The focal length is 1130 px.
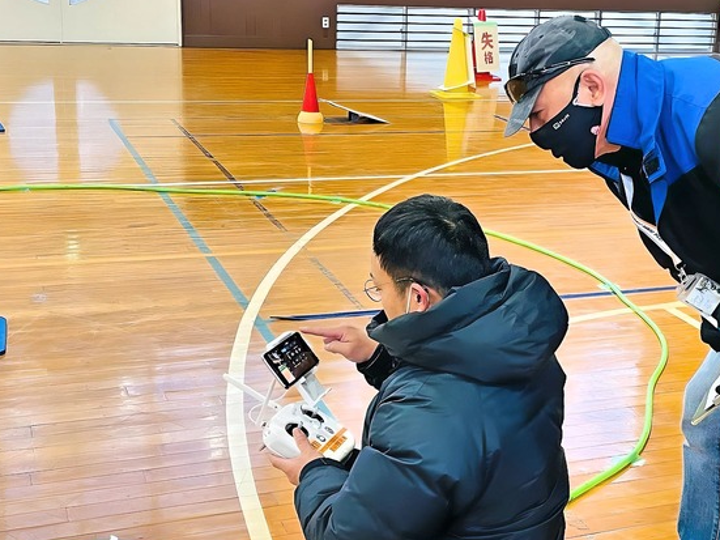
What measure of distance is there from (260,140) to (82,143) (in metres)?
1.37

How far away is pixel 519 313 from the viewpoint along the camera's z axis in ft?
6.58

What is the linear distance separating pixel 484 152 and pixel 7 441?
5.90 metres

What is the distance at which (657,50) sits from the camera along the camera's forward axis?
56.9 feet

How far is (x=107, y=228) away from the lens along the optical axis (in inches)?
257

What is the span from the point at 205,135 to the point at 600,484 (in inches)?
253

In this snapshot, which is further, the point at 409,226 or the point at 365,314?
the point at 365,314

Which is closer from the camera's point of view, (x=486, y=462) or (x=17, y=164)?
(x=486, y=462)

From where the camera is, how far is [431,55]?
16.6 meters

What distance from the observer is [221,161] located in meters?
8.43

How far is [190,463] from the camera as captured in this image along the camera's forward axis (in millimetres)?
3778

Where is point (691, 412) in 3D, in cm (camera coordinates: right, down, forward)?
(82, 35, 273)

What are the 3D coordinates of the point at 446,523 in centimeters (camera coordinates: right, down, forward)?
(16, 47, 206)

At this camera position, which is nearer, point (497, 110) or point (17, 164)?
point (17, 164)

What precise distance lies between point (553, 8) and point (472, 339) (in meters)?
15.8

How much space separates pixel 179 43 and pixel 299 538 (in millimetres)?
13430

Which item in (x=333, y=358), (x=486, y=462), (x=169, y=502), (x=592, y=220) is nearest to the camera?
(x=486, y=462)

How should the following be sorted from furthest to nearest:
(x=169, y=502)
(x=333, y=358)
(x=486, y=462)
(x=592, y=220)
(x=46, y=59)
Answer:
(x=46, y=59) > (x=592, y=220) > (x=333, y=358) > (x=169, y=502) > (x=486, y=462)

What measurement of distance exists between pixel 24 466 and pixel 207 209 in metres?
3.43

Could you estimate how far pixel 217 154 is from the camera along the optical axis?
28.4 ft

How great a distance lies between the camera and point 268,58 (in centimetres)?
1517

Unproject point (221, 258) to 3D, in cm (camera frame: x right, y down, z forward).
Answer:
(-71, -6, 602)

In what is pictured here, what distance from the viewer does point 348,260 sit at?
19.7 ft
